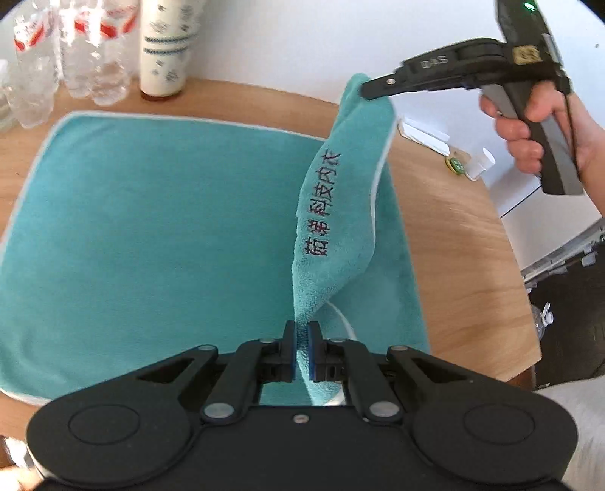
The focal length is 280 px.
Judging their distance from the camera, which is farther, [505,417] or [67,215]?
[67,215]

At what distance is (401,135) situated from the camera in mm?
492

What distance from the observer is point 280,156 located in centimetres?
33.6

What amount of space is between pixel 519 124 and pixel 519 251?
597 millimetres

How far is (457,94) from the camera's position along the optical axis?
436 millimetres

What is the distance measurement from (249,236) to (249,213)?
2.8 centimetres

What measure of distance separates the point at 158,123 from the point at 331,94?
29.7 centimetres

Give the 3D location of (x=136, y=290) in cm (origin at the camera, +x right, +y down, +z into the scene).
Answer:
(-14.3, 3.2, 21.0)

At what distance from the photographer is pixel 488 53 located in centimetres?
13.3

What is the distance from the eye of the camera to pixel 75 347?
0.543ft

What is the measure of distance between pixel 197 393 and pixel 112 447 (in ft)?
0.12

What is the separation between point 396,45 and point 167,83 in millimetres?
356

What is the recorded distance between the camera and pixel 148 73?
0.27m

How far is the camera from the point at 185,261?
9.39 inches

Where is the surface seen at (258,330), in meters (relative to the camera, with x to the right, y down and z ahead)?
(-0.038, 0.067, 0.236)

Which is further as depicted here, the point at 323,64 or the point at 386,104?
the point at 323,64

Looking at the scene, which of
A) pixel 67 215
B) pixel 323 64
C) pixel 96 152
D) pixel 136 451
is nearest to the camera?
pixel 136 451

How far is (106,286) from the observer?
20.0 centimetres

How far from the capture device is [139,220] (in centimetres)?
23.7

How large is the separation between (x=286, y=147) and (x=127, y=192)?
0.20m

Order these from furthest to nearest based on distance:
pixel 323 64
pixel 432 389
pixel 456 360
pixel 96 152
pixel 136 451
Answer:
pixel 323 64
pixel 456 360
pixel 96 152
pixel 432 389
pixel 136 451

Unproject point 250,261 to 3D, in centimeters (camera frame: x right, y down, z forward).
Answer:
(-4.9, 0.8, 26.3)

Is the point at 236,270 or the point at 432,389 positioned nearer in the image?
the point at 432,389
